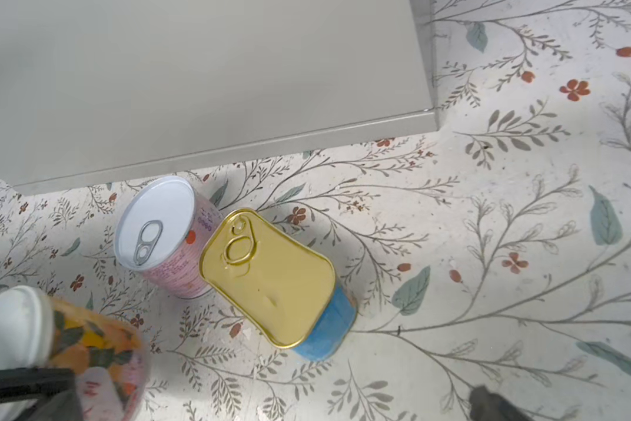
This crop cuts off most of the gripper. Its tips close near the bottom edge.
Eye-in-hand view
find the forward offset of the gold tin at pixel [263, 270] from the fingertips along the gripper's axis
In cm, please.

13.9cm

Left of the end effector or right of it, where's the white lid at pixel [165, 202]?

left

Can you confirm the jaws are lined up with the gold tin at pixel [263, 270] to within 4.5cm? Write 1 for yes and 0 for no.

0

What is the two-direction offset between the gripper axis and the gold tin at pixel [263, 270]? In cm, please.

0.8cm left and 6.7cm down

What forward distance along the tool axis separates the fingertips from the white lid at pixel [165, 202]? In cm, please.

20.8cm

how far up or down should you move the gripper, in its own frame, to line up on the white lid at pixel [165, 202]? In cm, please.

5.9cm down

